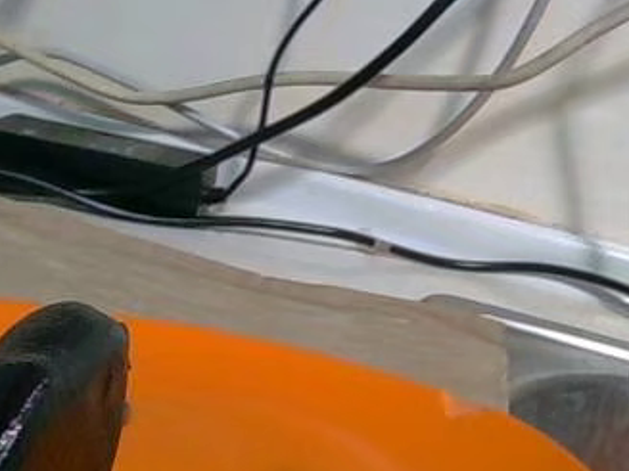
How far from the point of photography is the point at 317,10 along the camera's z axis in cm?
45.6

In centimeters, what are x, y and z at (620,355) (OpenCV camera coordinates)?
(15.6, 6.1, 38.4)

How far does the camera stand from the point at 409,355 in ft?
1.014

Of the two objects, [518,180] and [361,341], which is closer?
[361,341]

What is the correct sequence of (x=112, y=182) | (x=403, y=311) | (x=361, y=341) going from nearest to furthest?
1. (x=361, y=341)
2. (x=403, y=311)
3. (x=112, y=182)

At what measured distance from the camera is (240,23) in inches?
18.47

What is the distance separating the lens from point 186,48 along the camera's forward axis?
479 mm

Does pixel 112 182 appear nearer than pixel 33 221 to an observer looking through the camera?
No

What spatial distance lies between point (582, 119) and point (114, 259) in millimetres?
278

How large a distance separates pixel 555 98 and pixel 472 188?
71 millimetres

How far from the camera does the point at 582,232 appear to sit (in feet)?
1.540

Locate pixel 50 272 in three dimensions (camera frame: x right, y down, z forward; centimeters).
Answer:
(-11.2, 1.6, 32.6)

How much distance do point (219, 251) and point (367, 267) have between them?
8.5 cm

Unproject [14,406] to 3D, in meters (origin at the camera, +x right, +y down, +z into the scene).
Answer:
(-0.027, 0.016, 0.069)

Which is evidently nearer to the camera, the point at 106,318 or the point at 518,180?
the point at 106,318

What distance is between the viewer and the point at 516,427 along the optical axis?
0.230m

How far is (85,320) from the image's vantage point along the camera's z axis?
3.54 inches

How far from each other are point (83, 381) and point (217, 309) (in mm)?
245

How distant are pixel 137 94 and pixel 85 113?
44 mm

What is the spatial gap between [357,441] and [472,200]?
0.900 ft

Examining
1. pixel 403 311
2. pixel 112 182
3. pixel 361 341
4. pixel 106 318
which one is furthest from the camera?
pixel 112 182

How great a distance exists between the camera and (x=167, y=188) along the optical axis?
1.438 ft

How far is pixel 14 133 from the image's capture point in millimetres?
441
